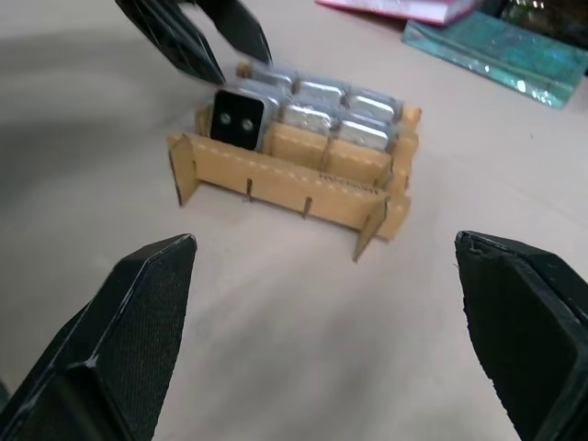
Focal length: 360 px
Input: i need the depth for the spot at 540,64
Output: Maybe 49.1 cm.
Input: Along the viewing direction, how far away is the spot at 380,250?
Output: I'd say 27.0 cm.
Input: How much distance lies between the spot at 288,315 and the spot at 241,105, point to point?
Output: Around 15.3 cm, point to point.
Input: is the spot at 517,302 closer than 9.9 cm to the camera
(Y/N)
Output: Y
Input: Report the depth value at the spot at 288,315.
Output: I'd estimate 22.5 cm.
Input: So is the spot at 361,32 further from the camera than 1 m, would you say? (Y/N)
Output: N
